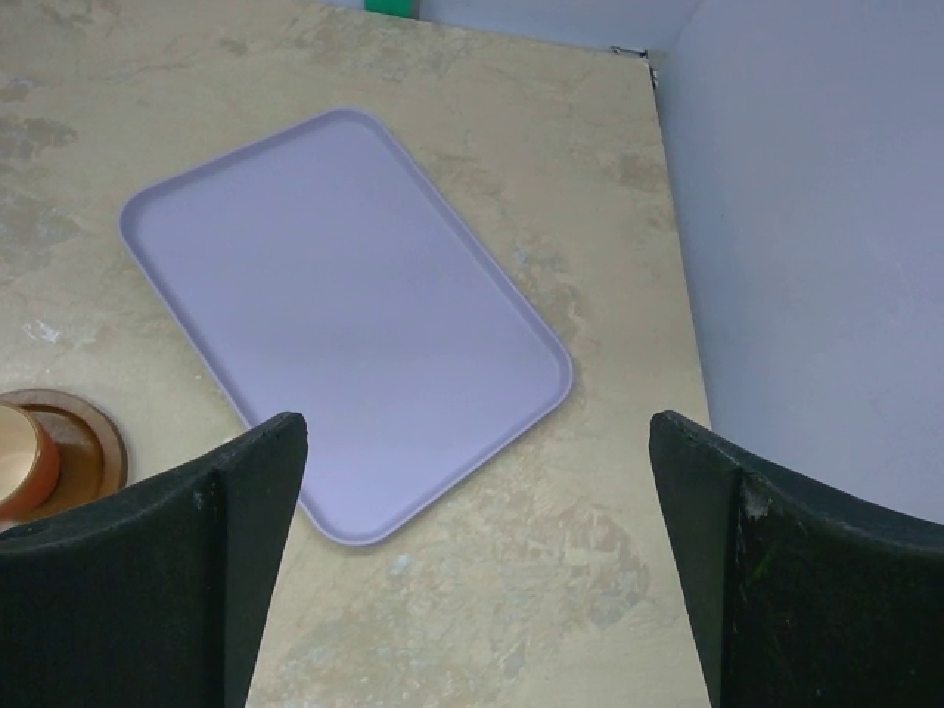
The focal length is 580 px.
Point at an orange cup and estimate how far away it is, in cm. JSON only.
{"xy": [27, 449], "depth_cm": 30.4}
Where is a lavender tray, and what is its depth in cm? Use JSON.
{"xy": [335, 295], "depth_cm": 43.4}
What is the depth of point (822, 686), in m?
0.078
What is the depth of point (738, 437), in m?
0.468
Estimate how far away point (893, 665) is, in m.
0.065
